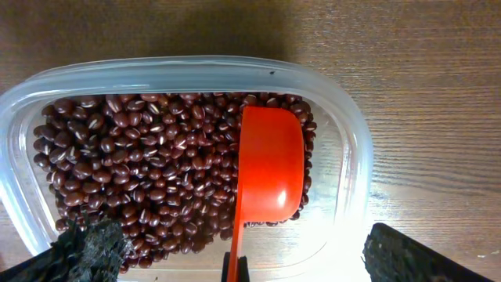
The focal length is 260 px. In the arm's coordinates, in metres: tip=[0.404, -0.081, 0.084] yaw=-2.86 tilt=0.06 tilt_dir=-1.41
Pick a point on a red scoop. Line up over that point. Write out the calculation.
Red scoop: pixel (269, 164)
Going straight down, the gripper lands at: (247, 205)
Offset right in the image ≈ 0.009 m
Offset up in the image ≈ 0.018 m
Image right, in the arm's axes = (cos(yaw), sin(yaw)) = (cos(-2.86), sin(-2.86)) = (-0.961, -0.278)
Image up, in the arm's axes = (-sin(yaw), cos(yaw)) = (0.278, -0.961)
Move = offset right × image right + offset up × image up = 0.009 × (-0.961, -0.278) + 0.018 × (0.278, -0.961) = (-0.004, -0.020) m
Target = tip + move = (0.404, -0.081) + (-0.004, -0.020) = (0.400, -0.101) m
Length of the move = √((-0.004)² + (-0.020)²) = 0.02040 m
Lined up before moving (within 0.02 m)? 0.02040 ≥ 0.02, so no
